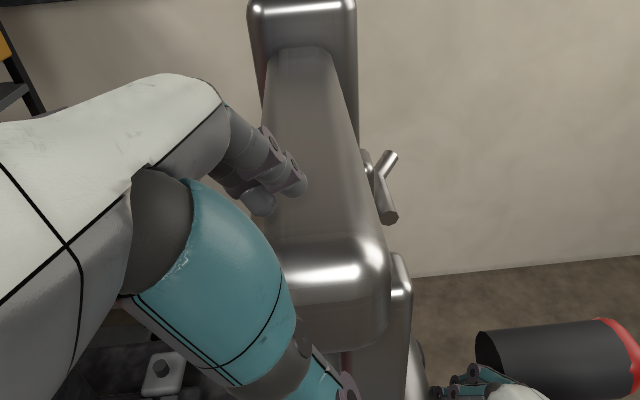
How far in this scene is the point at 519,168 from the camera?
2.231 m

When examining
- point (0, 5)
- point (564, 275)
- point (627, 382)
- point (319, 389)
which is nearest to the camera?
point (319, 389)

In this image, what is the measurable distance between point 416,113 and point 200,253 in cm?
201.3

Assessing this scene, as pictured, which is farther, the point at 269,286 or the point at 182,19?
the point at 182,19

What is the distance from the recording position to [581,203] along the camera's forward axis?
2409 mm

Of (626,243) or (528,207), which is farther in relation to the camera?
(626,243)

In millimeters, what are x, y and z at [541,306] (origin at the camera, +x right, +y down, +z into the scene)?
(1314, 632, 2438)

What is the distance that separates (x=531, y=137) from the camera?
212.1cm

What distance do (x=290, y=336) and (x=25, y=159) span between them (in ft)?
0.259

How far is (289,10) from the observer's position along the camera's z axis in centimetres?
56.0

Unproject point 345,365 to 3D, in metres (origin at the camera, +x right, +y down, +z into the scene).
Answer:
(0.022, 0.141, 0.349)

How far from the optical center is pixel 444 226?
8.012ft

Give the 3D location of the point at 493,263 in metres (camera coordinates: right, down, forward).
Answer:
(1.123, 0.411, 2.660)

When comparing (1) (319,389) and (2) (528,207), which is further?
(2) (528,207)

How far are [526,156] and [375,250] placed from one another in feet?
7.288

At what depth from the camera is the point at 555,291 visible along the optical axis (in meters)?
2.517

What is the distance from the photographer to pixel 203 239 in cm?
9.5

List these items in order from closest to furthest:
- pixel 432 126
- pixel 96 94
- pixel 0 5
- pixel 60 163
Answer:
pixel 60 163 → pixel 0 5 → pixel 96 94 → pixel 432 126

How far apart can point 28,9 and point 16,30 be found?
0.110 meters

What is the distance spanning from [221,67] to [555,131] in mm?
1685

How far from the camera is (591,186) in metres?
2.339

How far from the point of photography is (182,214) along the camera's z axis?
9.5 centimetres
